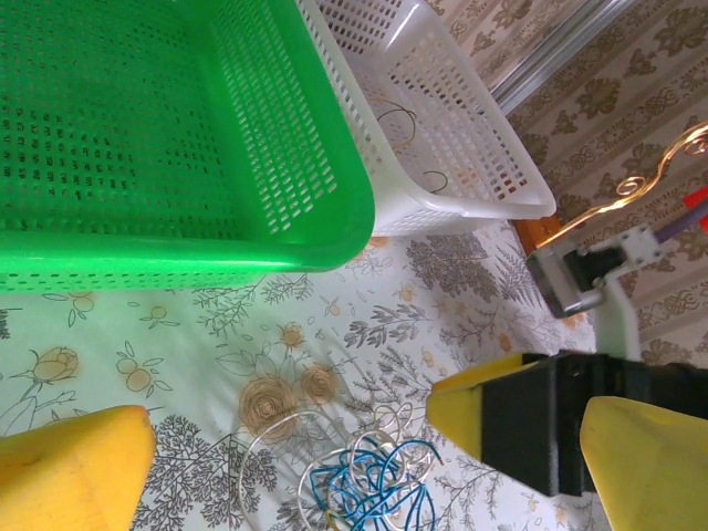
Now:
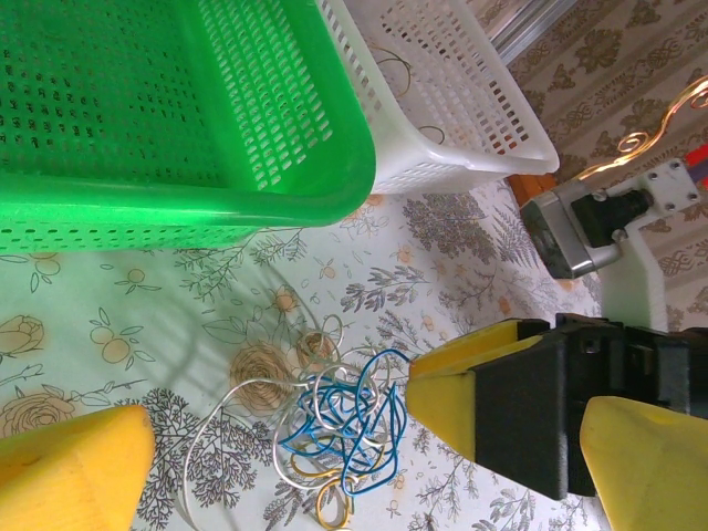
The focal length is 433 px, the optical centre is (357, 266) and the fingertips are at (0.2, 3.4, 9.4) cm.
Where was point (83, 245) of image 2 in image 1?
[115, 285]
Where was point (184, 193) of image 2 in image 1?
[202, 245]
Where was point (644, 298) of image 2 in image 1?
[622, 335]
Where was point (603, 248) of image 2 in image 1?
[588, 292]
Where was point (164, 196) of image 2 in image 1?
[184, 249]
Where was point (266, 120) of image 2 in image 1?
[278, 172]
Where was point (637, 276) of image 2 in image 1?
[617, 316]
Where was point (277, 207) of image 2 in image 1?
[285, 255]
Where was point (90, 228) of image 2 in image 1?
[122, 273]
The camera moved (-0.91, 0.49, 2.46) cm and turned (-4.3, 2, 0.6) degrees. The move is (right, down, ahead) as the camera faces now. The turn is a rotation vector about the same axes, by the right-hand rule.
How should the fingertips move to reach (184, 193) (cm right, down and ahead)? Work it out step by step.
In image 1: (202, 245)
Lens distortion: small, but there's too little parallax to triangulate reliably
Estimated depth: about 15.5 cm
Right of the camera = (x - centre x) * depth / focal length = (184 - 357) * 15.5 / 433 = -6.2 cm
Down from the camera = (y - centre y) * depth / focal length = (193 - 266) * 15.5 / 433 = -2.6 cm
Offset = (right, down, depth) - fingertips = (-6.2, -2.6, 15.5) - (0.2, 3.4, 9.4) = (-6.4, -6.0, 6.1) cm
Between the fingers? no
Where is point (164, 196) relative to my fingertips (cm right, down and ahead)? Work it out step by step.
In image 1: (184, 249)
Lens distortion: small
With the camera's turn undone = (184, 249) rotated by (4.3, -2, -0.6) degrees = (165, 218)
Disparity in y = 218 - 196 = 22 px
Pixels from centre = 218 - 266 = -48 px
Depth = (focal length * move down - pixels from centre * move ahead) / disparity = (433 * 0.49 - (-48) * 2.46) / 22 = (212.17 - (-118.08)) / 22 = 330.25 / 22 = 15.0 cm
Right of the camera = (x - centre x) * depth / focal length = (164 - 357) * 15.0 / 433 = -6.7 cm
Down from the camera = (y - centre y) * depth / focal length = (196 - 266) * 15.0 / 433 = -2.4 cm
Offset = (right, down, depth) - fingertips = (-6.7, -2.4, 15.0) - (0.2, 3.4, 9.4) = (-6.9, -5.8, 5.6) cm
Between the fingers? no
